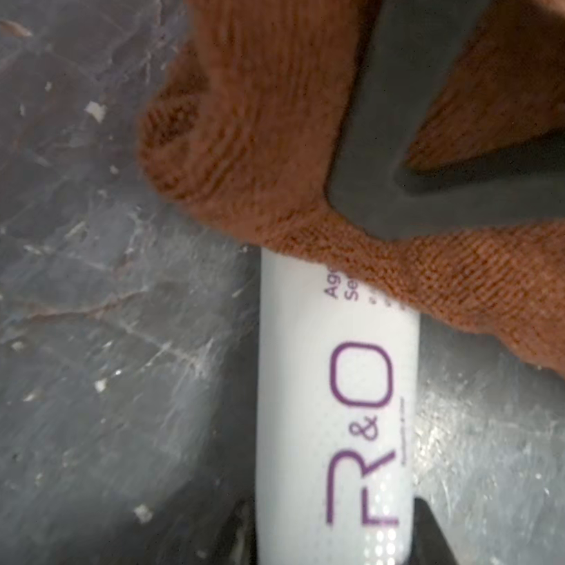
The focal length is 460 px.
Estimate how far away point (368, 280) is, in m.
0.09
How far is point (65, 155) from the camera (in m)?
0.10
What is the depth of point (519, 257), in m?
0.08
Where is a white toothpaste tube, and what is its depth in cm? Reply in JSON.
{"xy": [337, 370], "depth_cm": 8.3}
